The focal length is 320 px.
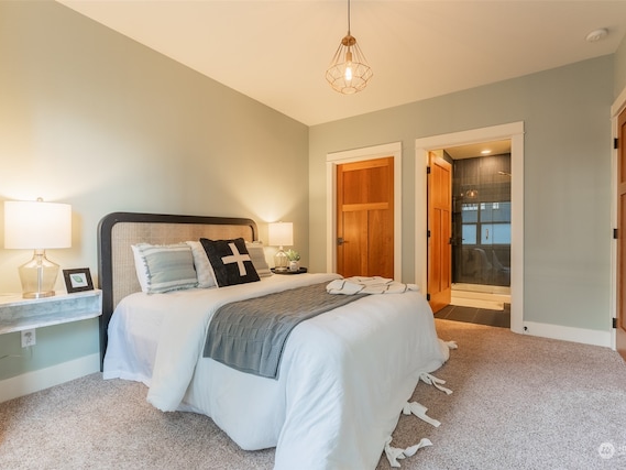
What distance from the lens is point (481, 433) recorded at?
5.31 ft

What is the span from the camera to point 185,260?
261 centimetres

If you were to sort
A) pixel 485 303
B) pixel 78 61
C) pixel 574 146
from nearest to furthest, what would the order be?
pixel 78 61 → pixel 574 146 → pixel 485 303

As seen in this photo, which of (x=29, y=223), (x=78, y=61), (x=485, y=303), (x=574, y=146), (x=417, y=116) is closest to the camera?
(x=29, y=223)

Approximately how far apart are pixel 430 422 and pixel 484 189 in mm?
5248

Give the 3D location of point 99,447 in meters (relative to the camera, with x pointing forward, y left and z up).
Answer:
(1.62, 1.04, -1.04)

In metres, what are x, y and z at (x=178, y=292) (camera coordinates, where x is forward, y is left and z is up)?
(2.45, 1.00, -0.43)

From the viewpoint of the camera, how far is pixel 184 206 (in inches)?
123

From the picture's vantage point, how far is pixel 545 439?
156cm

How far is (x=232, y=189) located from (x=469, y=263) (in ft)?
15.3

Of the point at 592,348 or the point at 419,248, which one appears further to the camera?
the point at 419,248

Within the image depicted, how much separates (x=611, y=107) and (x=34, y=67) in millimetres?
4590

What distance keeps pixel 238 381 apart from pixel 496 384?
1.74 m

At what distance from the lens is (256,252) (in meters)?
3.19

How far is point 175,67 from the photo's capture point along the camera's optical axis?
305cm

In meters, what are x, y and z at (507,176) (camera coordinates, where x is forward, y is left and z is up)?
(5.64, -3.54, 1.06)

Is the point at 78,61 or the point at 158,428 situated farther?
the point at 78,61

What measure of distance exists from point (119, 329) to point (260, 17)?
8.33 ft

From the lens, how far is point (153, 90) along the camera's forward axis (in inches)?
113

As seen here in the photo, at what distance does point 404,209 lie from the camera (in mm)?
3980

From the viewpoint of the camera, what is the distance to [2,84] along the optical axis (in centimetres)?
212

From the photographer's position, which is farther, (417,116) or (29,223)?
(417,116)

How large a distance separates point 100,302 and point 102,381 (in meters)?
0.58
